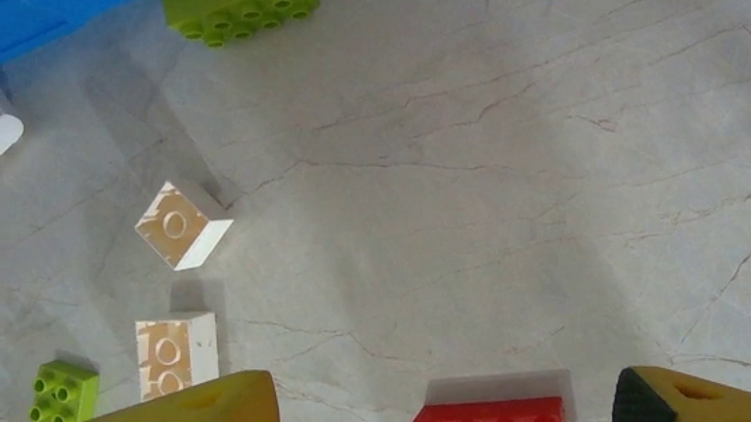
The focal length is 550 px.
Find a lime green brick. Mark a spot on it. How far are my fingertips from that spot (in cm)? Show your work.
Where the fingertips would meet: at (446, 399), depth ≈ 9.3 cm
Lime green brick: at (65, 389), depth ≈ 28.7 cm
Forward = object depth − fingertip depth = 28.7 − 9.3 = 19.4 cm
Right of the fingertips ≈ -19.9 cm
Down from the fingertips ≈ 6.9 cm
Total distance = √(forward² + right² + down²) = √(19.4² + (-19.9)² + 6.9²) = 28.6 cm
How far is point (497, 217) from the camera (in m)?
0.243
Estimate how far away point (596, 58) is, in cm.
23.2
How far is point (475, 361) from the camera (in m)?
0.246
